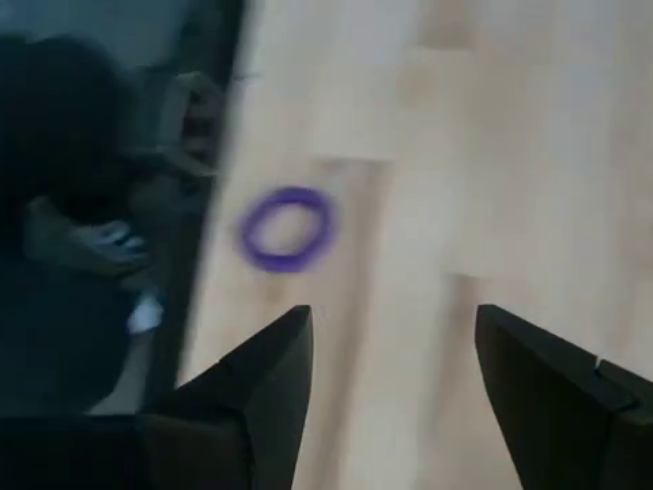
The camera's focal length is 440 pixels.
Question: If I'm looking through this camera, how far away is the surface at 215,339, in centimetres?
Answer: Close to 24.6 cm.

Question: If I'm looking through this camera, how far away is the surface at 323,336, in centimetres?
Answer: Close to 23.5 cm.

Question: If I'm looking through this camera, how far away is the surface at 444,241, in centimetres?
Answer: Close to 23.0 cm.

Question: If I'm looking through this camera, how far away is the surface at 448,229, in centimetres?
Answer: Close to 23.0 cm.

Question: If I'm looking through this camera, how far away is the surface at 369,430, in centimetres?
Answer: Close to 22.5 cm.

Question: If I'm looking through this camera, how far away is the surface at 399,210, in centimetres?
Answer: Close to 23.6 cm.

